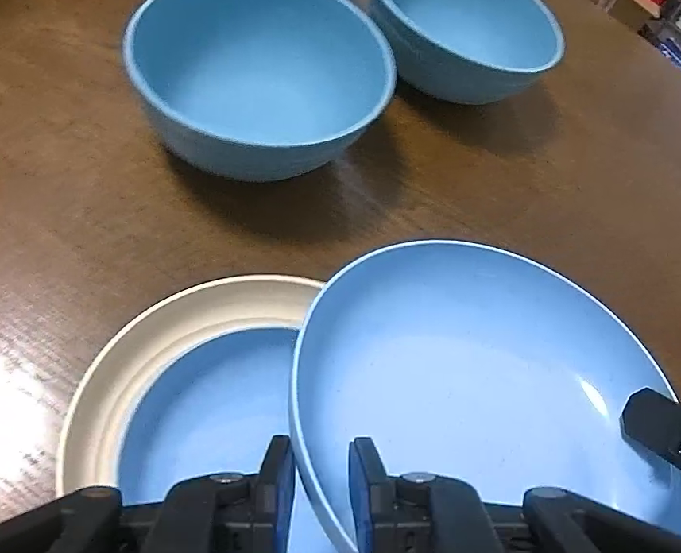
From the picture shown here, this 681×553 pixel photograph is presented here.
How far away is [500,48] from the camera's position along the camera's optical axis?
0.447 m

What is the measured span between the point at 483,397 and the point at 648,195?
361mm

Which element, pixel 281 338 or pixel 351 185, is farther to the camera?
pixel 351 185

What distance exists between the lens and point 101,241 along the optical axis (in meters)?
0.308

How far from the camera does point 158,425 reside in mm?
252

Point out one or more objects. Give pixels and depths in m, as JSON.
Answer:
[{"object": "big blue plate", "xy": [471, 365], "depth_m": 0.204}, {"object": "smaller blue plate", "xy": [209, 412], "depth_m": 0.268}, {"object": "cream plate", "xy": [106, 380], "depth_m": 0.253}]

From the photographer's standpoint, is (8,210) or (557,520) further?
(8,210)

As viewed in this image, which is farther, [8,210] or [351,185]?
[351,185]

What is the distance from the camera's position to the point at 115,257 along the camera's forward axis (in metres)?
0.306

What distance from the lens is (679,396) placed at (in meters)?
0.372

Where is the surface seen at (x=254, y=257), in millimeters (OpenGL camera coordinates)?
(-48, 11, -329)

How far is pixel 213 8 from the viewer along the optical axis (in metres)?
0.343

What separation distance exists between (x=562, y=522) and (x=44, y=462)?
0.244 meters

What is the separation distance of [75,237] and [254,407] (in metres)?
0.137

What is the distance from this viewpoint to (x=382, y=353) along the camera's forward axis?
194 millimetres

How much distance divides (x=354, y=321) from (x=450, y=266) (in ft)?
0.142

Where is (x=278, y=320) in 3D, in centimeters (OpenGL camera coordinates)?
(-3.1, -2.2, -29.8)

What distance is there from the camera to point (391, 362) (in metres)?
0.194
